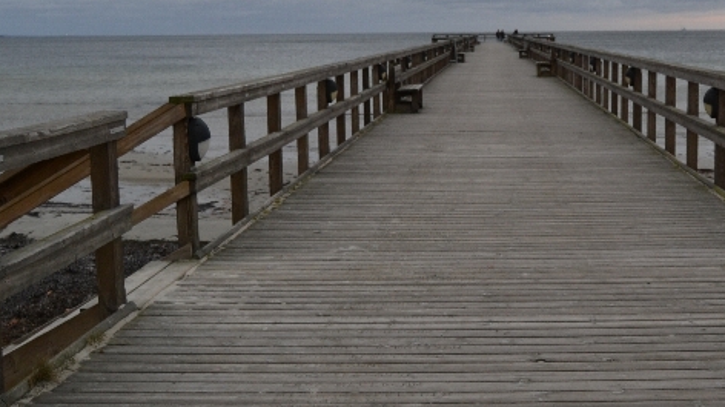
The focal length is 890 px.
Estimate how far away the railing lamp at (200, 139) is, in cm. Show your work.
Edges: (199, 115), (199, 161)
True span: about 29.0 cm
Span in the image = 161 - 115 = 46 px
Distance from the camera = focal length * true span / span in the image = 890 * 29.0 / 46 = 561.1 cm
